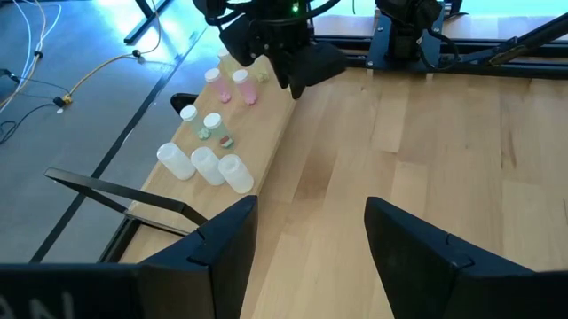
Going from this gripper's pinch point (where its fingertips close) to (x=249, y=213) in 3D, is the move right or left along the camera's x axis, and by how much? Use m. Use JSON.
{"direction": "left", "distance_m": 0.022}

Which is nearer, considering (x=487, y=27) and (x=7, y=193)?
(x=487, y=27)

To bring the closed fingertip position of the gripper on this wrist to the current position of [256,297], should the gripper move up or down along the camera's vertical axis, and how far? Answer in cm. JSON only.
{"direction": "down", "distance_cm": 16.3}

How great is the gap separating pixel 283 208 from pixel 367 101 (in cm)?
25.3

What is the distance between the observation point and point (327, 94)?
0.555m

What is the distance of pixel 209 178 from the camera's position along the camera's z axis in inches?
16.52

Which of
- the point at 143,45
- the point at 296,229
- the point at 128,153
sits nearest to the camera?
the point at 296,229

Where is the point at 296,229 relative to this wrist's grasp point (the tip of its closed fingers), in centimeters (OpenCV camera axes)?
(0.5, 8.0, 31.4)

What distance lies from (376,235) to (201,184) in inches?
15.21

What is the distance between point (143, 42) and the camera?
99.90 inches

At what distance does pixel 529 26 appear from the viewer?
1.778 ft

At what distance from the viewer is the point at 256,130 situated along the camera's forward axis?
48.1 cm

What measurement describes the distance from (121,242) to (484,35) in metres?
0.756

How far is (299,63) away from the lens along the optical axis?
33.4 centimetres

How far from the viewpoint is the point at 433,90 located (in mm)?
508

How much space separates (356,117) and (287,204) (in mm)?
201

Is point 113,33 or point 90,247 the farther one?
point 113,33

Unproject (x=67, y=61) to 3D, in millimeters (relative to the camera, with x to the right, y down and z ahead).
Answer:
(-1999, -918, 2594)

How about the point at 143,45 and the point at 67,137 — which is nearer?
the point at 67,137

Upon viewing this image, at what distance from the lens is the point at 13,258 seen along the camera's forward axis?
5.106ft

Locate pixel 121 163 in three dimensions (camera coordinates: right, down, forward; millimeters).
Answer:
(-1035, 10, 1785)

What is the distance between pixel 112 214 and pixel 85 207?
0.207m

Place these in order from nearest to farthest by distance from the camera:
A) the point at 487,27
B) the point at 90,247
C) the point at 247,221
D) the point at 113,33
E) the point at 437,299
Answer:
the point at 437,299
the point at 247,221
the point at 487,27
the point at 90,247
the point at 113,33

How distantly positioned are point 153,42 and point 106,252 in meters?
2.538

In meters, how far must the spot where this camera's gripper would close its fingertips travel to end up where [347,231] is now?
0.317

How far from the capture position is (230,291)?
7.5 cm

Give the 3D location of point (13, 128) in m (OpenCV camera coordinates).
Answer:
(-2.128, -0.264, 2.215)
